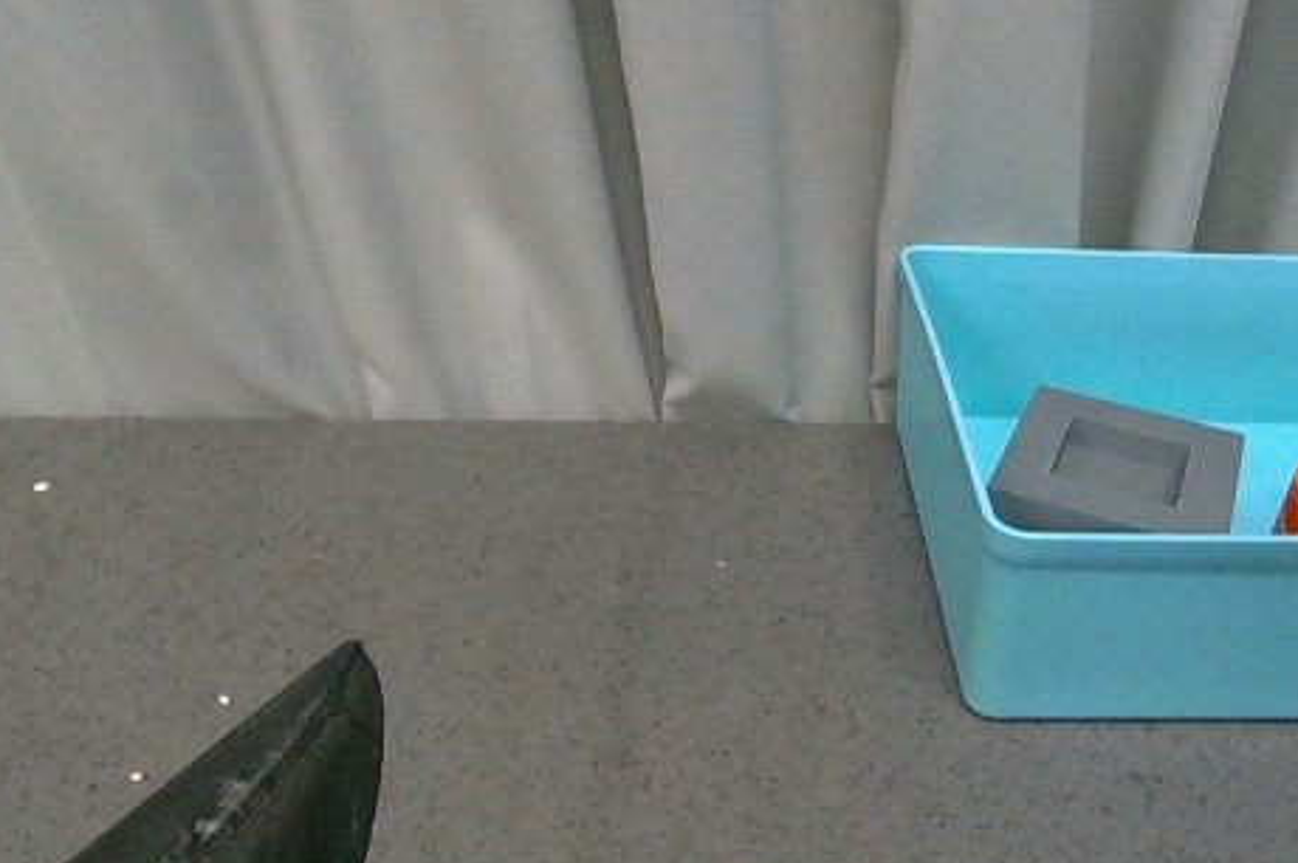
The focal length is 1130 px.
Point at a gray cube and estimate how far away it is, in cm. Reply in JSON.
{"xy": [1087, 461], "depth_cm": 47.2}
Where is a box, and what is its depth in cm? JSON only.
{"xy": [1062, 644], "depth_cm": 41.8}
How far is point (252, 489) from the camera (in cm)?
57.0
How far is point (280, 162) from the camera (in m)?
0.549
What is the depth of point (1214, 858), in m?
0.399
